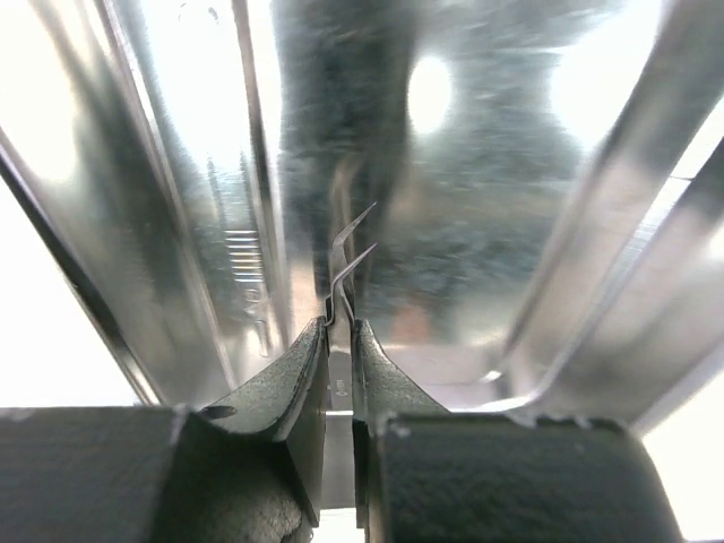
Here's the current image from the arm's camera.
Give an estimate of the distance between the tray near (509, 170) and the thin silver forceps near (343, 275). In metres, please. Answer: distance from the tray near (509, 170) to the thin silver forceps near (343, 275) is roughly 0.059 metres
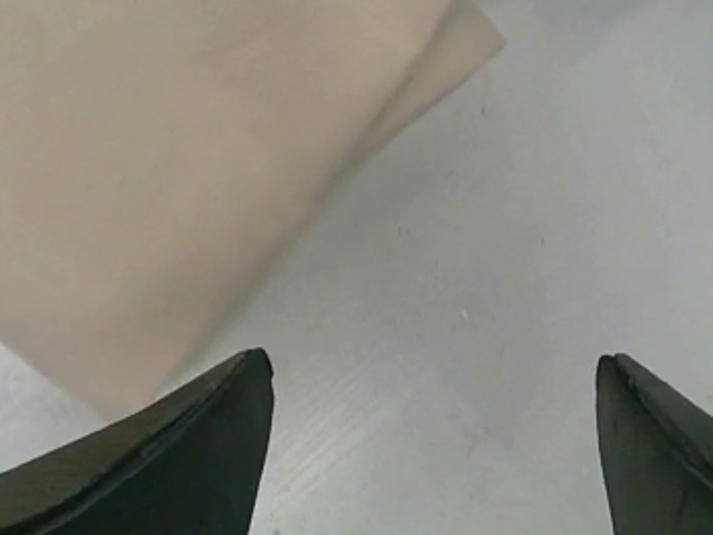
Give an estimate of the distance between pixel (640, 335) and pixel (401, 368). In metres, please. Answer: distance from pixel (640, 335) to pixel (401, 368) is roughly 0.126 metres
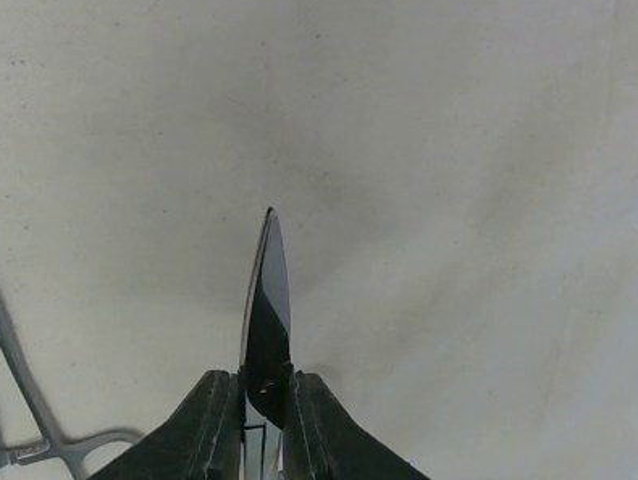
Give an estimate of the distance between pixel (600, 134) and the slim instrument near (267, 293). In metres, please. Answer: distance from pixel (600, 134) to the slim instrument near (267, 293) is roughly 0.111 metres
